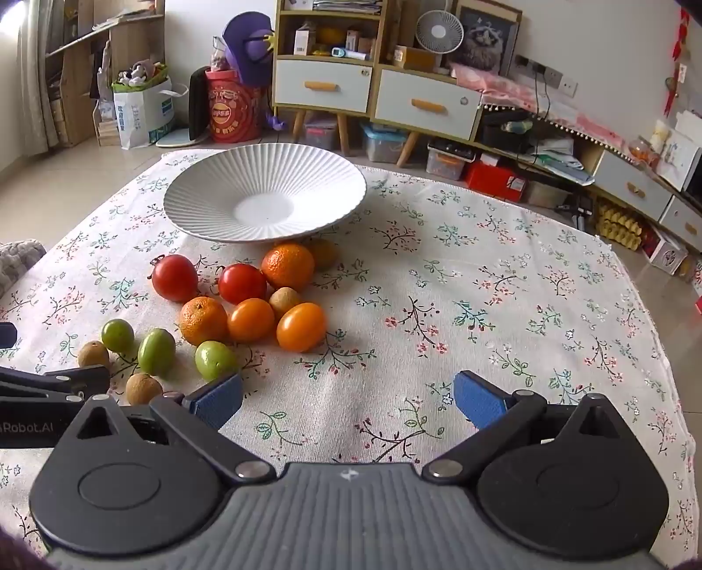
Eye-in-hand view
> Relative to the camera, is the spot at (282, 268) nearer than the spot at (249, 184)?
yes
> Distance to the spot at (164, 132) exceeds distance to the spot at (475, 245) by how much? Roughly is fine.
931 mm
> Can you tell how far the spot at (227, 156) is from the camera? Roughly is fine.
356 mm
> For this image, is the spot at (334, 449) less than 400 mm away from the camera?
yes
